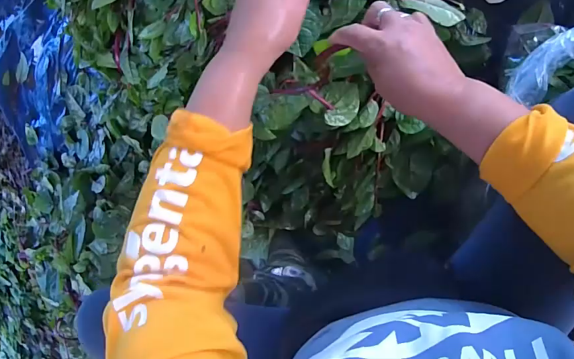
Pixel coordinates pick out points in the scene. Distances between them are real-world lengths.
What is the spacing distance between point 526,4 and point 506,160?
480 millimetres

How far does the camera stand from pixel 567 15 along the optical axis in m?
0.547

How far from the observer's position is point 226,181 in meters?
0.350

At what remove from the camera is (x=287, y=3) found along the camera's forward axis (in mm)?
363

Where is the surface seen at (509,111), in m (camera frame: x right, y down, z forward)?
(0.188, -0.051, 0.303)

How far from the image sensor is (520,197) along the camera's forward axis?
0.310m

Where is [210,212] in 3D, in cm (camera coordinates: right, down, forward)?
(-6.4, 2.9, 34.1)

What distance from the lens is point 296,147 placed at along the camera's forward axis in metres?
0.671

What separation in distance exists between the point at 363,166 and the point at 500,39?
1.118 feet

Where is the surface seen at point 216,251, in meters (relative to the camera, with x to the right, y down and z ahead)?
(-0.061, 0.064, 0.348)

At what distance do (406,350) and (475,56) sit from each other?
0.554 meters

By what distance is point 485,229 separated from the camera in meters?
0.450

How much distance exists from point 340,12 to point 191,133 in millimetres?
273

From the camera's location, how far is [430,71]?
0.327m

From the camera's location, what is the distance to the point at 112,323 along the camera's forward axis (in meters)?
0.294

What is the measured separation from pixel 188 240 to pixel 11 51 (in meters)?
1.338

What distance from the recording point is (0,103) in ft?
4.016

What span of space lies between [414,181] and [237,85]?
0.455m
